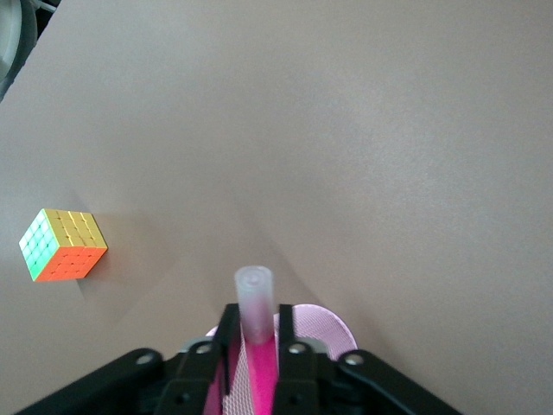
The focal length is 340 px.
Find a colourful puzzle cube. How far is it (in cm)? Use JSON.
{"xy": [63, 245], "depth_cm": 35.9}
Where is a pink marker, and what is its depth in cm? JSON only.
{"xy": [256, 311], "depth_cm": 14.6}
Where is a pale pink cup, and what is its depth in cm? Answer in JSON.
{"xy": [327, 327], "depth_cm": 25.6}
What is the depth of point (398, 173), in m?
0.26
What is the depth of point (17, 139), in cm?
53.4
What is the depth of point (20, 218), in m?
0.51
